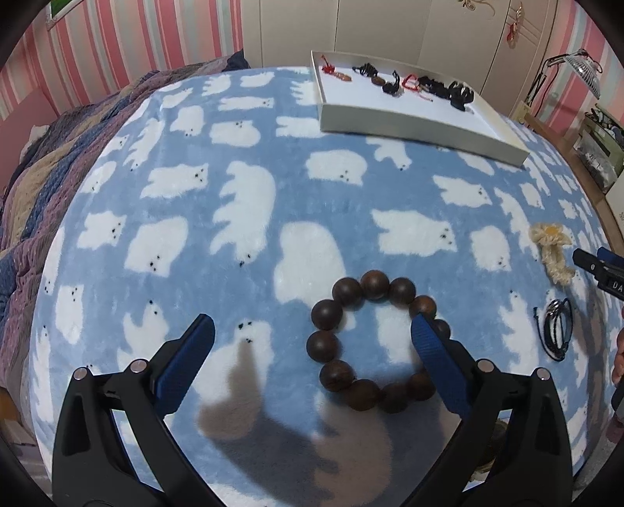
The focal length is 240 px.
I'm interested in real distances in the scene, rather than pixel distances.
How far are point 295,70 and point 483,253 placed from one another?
39.3cm

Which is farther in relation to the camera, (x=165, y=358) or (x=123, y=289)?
(x=123, y=289)

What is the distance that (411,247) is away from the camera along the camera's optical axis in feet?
0.578

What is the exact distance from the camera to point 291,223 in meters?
0.178

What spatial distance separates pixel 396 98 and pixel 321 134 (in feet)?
0.577

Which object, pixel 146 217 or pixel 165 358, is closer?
pixel 165 358

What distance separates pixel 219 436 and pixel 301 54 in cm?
118.2

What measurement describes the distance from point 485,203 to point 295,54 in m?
1.021

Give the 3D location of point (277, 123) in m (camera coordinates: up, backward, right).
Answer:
(0.141, -0.242, -0.039)

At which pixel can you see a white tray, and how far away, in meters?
[421,121], 0.218 meters

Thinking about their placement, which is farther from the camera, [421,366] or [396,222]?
[396,222]

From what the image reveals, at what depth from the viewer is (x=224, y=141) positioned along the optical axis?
0.731 feet

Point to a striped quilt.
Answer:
(46, 164)

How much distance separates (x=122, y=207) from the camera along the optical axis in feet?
0.585

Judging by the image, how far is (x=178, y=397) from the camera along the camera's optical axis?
0.219 feet

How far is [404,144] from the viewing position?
24.1 centimetres

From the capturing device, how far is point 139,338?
0.126 meters

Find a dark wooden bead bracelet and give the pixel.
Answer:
(351, 343)

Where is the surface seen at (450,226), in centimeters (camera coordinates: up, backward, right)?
(2.0, -18.9, 12.3)

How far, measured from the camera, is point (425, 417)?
11.5 centimetres
